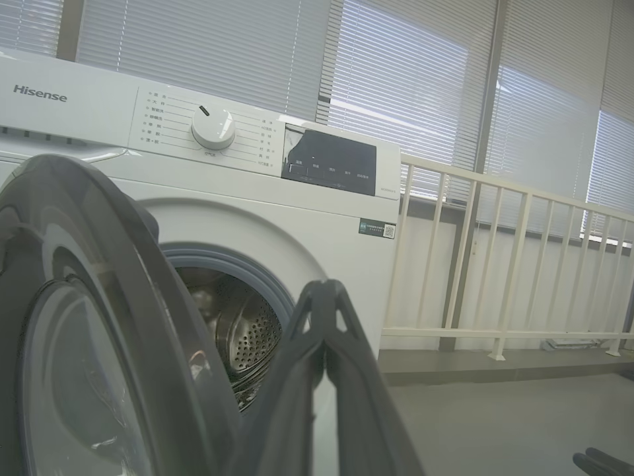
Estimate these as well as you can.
In terms of distance to the camera, between the cream railing at pixel 524,265 and the white dial at pixel 212,127 the larger belongs to the cream railing.
The spot at pixel 518,47 sits 140 cm from the camera.
The distance between the lens and the spot at pixel 208,188 is 42 cm.
The scene depth at the spot at pixel 207,107 is 42 cm.
